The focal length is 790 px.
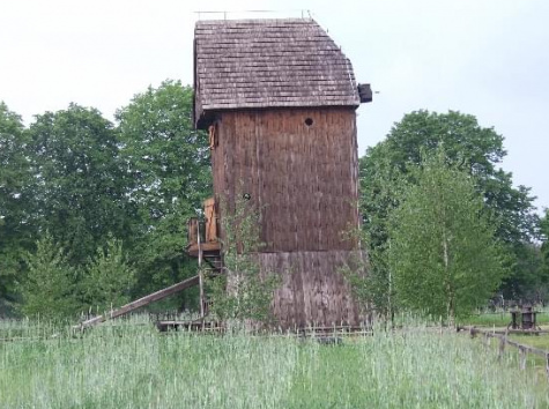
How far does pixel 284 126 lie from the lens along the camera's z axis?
85.8 ft

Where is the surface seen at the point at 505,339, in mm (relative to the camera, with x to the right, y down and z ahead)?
(4334, 2527, 14980)

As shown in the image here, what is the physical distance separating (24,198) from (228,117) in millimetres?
17000

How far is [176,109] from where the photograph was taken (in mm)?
39847

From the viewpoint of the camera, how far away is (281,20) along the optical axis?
2853cm

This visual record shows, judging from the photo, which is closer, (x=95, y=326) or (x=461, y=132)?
(x=95, y=326)

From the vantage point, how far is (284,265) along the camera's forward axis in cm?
2538

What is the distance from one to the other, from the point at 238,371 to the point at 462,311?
1147 cm

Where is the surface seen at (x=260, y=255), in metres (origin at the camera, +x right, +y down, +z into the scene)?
(-0.44, 1.64, 25.30)

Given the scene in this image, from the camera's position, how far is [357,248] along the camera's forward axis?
84.2 ft

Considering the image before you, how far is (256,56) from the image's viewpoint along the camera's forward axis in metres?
26.9

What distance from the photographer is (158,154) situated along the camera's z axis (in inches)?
1526

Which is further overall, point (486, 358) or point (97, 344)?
point (97, 344)

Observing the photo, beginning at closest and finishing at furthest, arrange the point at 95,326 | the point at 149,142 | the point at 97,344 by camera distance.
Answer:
the point at 97,344, the point at 95,326, the point at 149,142

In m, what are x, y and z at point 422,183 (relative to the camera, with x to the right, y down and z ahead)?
(4.16, -0.60, 22.48)

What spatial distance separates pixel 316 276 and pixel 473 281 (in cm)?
534

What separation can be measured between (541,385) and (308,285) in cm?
1302

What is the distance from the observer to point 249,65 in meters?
26.7

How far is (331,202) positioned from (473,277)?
5.77m

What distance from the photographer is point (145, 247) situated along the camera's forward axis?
3833cm

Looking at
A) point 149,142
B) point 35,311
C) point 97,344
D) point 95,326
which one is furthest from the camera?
point 149,142

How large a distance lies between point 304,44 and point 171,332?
37.3 ft
